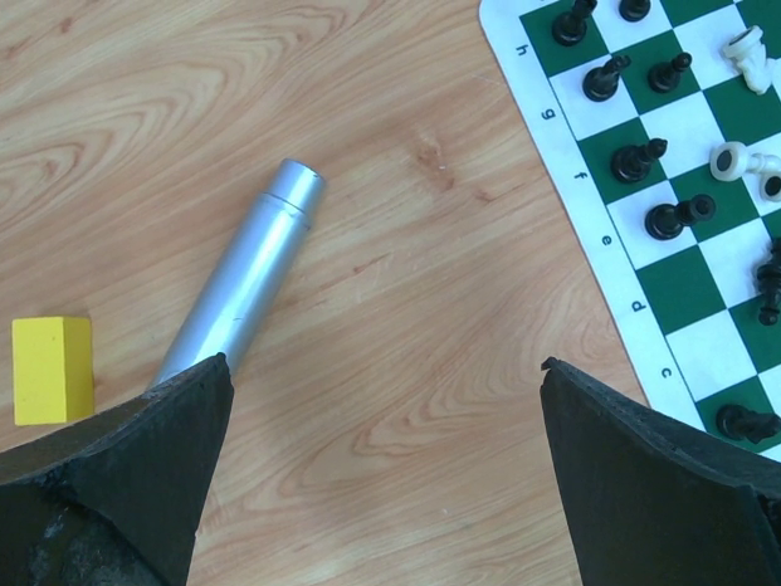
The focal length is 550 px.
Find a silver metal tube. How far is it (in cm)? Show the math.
Position in the image: (234, 301)
Endpoints: (216, 268), (273, 299)
Size in pixels = sqrt((273 - 216)**2 + (299 - 268)**2) = 65 px
Actual size ~ 3.0 cm
Depth = focal length * actual size / size in pixels = 550 * 3.0 / 65 = 25.4 cm
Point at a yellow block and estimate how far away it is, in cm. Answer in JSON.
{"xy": [49, 338], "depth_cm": 25.3}
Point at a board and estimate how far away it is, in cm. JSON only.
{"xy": [712, 359], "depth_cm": 27.8}
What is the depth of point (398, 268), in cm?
28.1
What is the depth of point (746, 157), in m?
0.266
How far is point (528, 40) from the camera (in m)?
0.288
